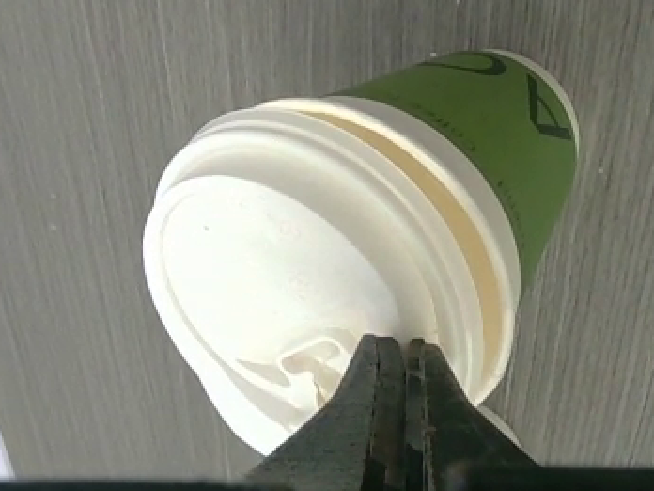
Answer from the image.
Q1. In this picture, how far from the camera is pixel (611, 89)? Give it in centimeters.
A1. Its depth is about 22.6 centimeters.

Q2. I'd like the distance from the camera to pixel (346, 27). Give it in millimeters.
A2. I'd estimate 268 millimeters.

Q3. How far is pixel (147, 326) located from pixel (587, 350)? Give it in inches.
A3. approx 9.6 inches

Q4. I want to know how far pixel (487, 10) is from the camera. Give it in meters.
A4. 0.237 meters, roughly.

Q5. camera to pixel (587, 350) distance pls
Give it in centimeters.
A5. Maybe 27.5 centimeters.

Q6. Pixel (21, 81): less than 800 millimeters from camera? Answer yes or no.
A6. yes

